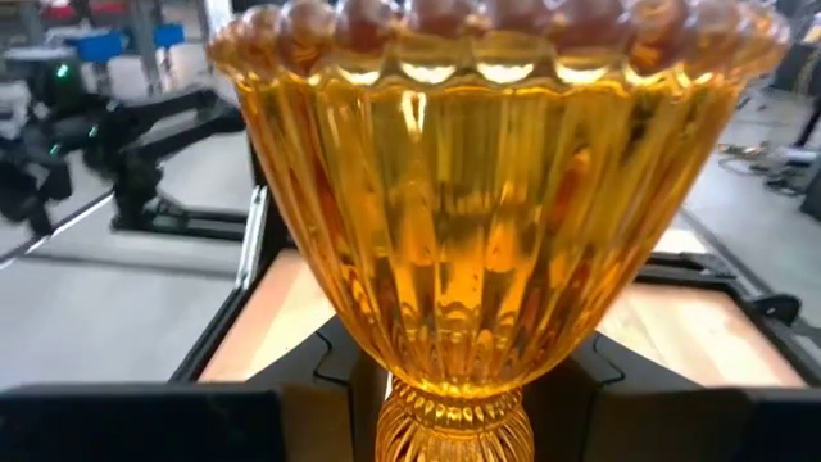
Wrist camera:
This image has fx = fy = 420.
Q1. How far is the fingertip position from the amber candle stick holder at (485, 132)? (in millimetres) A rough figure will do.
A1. It's 67 mm.

